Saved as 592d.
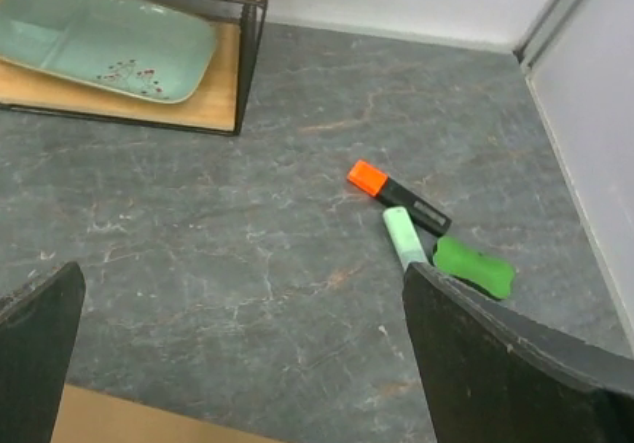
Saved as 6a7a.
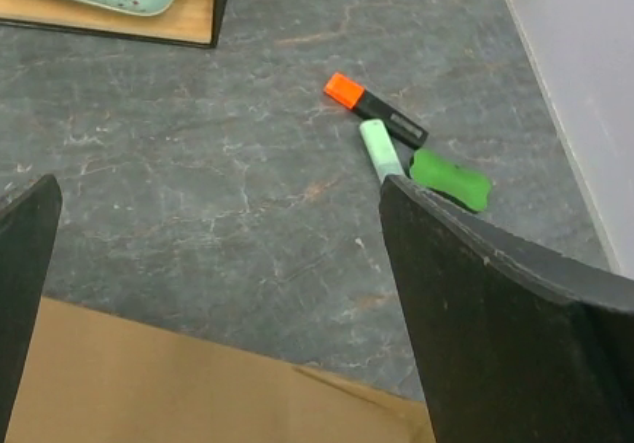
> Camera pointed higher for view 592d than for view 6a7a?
yes
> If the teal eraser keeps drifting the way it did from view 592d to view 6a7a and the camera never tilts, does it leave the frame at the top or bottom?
top
